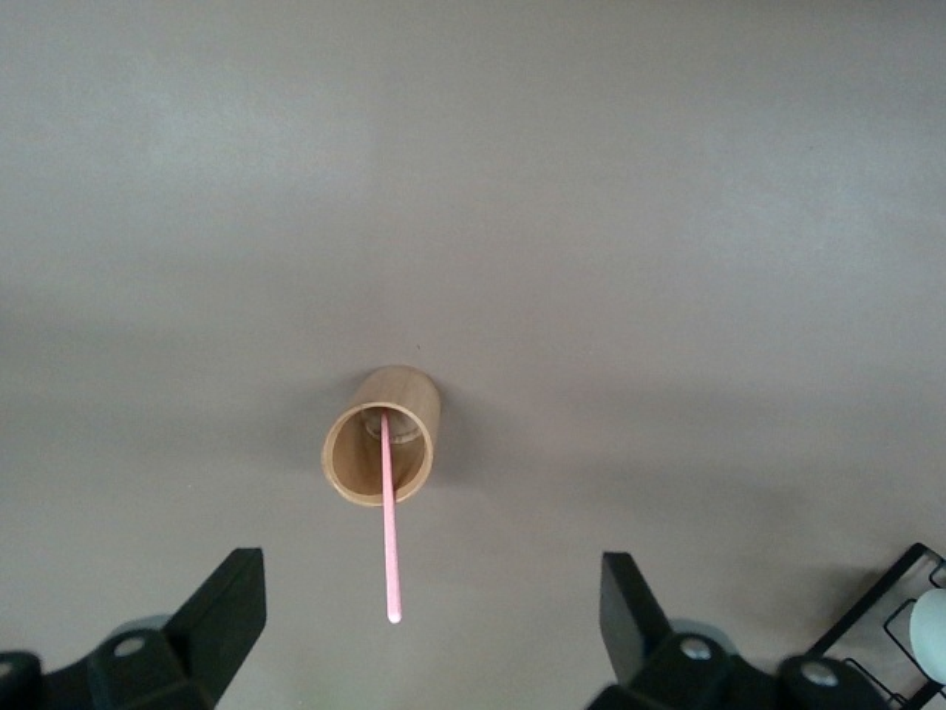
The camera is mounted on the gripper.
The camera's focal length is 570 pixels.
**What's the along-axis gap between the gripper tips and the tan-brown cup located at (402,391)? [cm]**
Something like 29.5 centimeters.

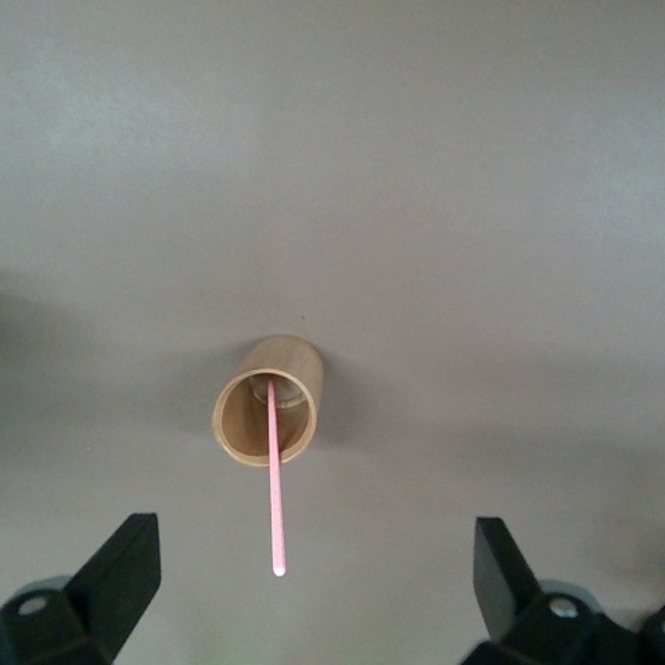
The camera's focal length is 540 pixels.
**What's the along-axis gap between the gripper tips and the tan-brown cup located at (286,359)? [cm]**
Something like 28.8 centimeters.

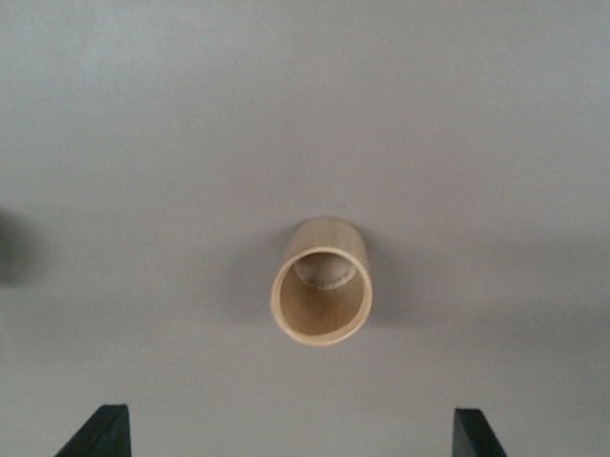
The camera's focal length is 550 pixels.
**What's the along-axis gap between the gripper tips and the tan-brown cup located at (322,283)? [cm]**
Something like 38.1 centimeters.

